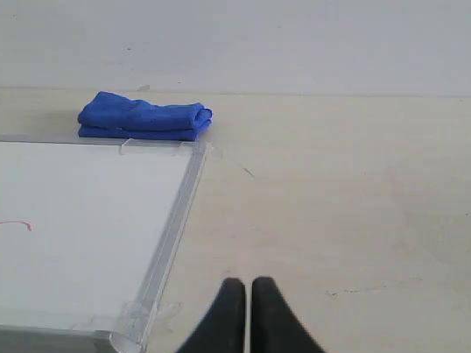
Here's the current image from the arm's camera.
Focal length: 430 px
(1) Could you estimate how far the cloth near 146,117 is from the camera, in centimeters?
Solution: It's roughly 53.4cm from the lens.
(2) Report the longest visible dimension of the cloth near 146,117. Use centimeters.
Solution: Roughly 16.4cm at its longest.
